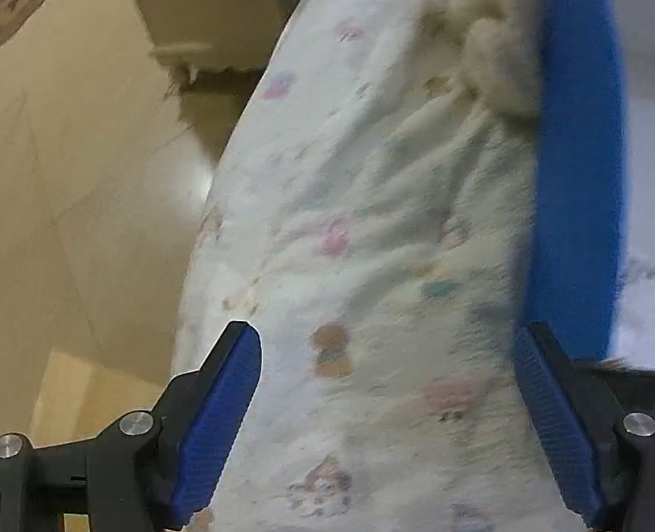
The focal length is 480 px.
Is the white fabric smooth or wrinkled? wrinkled
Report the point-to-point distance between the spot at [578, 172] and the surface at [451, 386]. 0.117 metres.
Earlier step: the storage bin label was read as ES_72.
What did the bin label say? ES_72
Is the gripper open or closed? open
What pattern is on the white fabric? It has small, scattered cartoon-like prints in pink, brown and other colours.
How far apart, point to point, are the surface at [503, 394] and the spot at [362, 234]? 0.118 metres.
